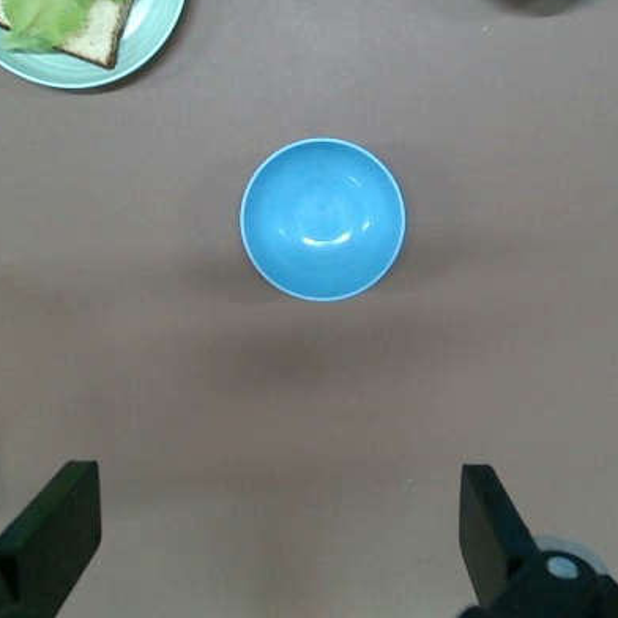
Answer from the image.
Estimate the sideways and vertical offset of the round blue bowl at pixel (323,218) from the gripper's line of sight.
A: right by 0.5in, down by 2.1in
B: right by 0.5in, up by 2.1in
B
What distance along the pointing axis separates the jaws from the round blue bowl at pixel (323,218)?
A: 14.9in
B: 7.8in
A
